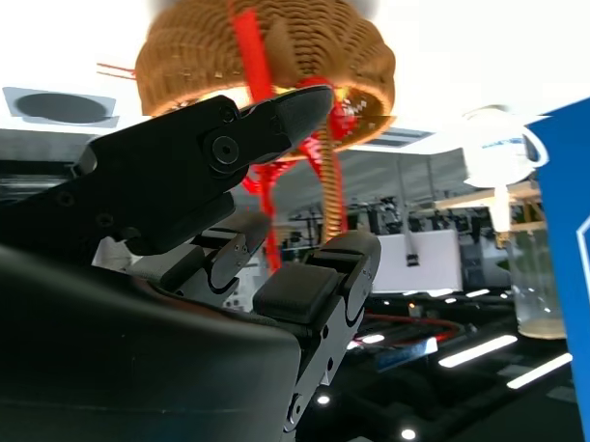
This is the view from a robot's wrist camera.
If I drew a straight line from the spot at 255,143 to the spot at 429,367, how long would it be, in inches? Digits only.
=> 191.9
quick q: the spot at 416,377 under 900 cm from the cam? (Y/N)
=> Y.
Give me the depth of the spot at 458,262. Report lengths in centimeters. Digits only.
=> 157.9
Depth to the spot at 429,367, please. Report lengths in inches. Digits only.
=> 172.3
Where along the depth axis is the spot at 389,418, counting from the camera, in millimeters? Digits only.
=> 3598
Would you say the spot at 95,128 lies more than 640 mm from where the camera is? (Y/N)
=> N.
